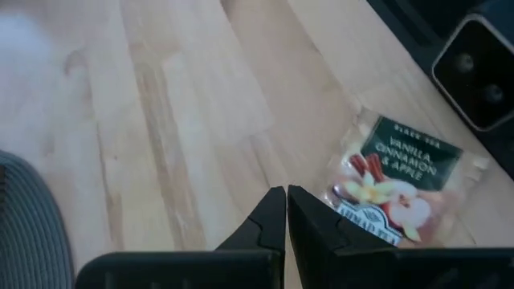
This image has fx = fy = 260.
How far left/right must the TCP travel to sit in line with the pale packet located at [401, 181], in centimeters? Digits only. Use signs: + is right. 6
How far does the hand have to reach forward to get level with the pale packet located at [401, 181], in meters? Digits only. 0.02
